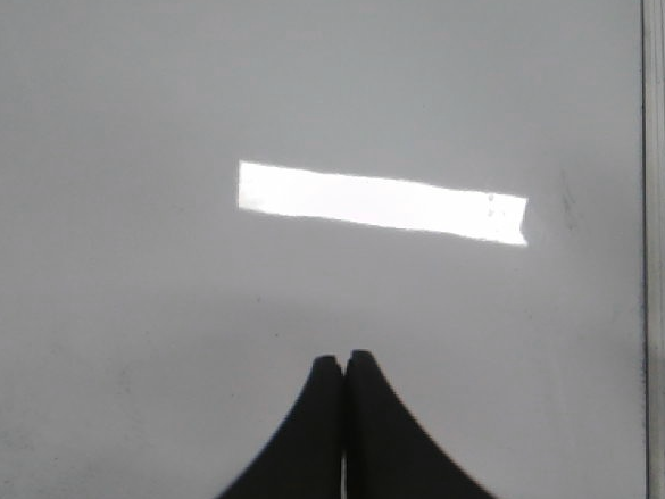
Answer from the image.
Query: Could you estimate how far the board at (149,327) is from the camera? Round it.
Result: 0.18 m.
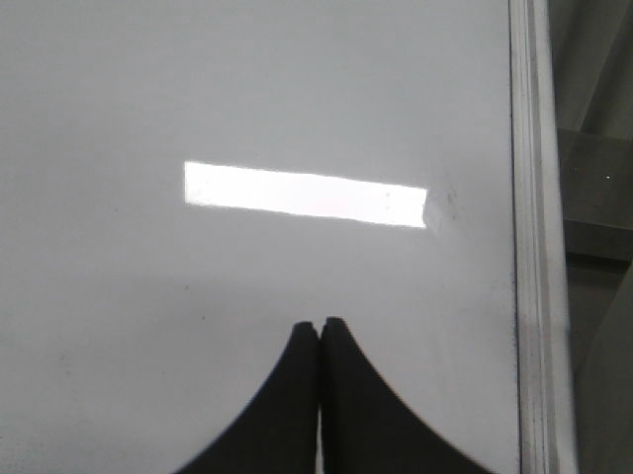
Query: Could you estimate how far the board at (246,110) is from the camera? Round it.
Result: 0.21 m.
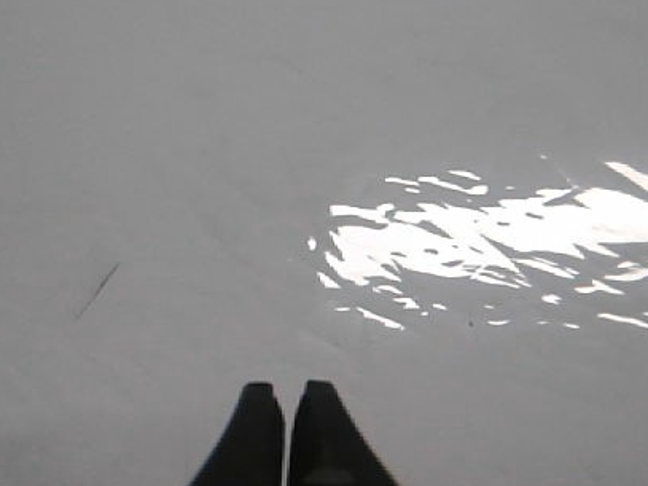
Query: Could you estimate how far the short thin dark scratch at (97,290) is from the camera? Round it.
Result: 0.19 m.
